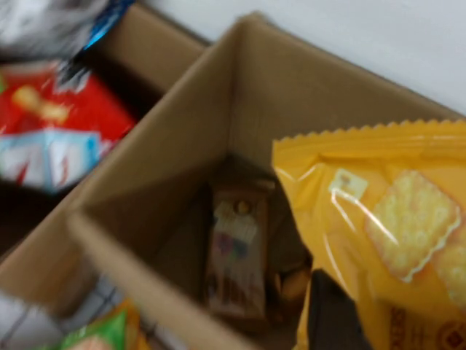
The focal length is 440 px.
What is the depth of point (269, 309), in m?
0.368
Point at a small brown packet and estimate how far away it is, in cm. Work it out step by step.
Location: (235, 278)
Endpoints: (234, 322), (237, 185)
Size in the image = √((237 - 234)² + (322 - 185)²) = 137 px
Physical size ≈ 12.2 cm
Depth = focal length × physical size / size in the image = 440 × 12.2 / 137 = 39.2 cm
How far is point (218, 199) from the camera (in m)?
0.399
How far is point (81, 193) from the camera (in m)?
0.233
